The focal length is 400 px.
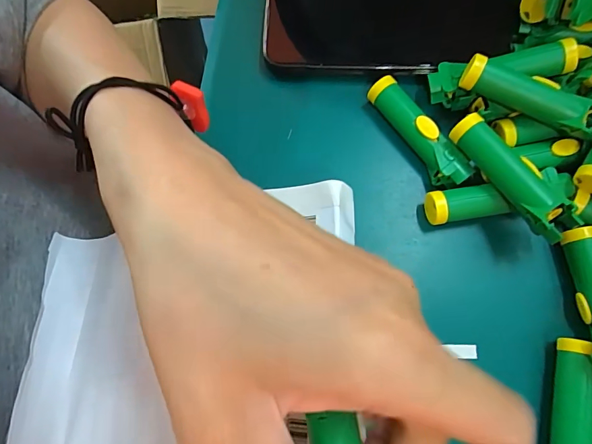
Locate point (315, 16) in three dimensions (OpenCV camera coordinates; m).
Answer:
(0.015, -0.164, 0.321)

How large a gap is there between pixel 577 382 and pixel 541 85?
6.29 inches

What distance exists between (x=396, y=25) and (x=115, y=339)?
306 millimetres

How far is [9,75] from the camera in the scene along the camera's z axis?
0.206 metres

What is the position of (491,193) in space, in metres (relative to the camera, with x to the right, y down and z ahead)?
(0.113, -0.016, 0.232)

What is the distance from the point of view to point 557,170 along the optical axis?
23.4cm

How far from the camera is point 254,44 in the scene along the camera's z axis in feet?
0.911

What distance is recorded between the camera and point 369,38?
0.336 meters

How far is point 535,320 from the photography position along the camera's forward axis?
0.799ft

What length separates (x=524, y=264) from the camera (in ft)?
0.824

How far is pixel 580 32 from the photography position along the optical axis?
25.5 cm

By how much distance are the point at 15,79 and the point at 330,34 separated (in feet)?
0.755

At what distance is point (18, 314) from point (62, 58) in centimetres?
15.5

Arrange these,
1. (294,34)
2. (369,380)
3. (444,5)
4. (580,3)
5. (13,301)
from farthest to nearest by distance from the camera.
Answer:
(294,34) > (444,5) > (13,301) > (580,3) > (369,380)

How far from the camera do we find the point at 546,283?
0.245 meters

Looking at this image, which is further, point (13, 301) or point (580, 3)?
point (13, 301)

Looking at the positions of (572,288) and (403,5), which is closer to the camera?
(572,288)

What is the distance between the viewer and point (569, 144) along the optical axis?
235mm

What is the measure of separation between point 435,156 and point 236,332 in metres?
0.184

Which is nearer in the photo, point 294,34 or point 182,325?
point 182,325

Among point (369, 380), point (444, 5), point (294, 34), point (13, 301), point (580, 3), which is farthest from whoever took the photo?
point (294, 34)

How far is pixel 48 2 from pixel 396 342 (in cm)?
24.1

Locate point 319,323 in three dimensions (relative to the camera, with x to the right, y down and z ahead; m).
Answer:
(0.006, 0.025, 0.100)
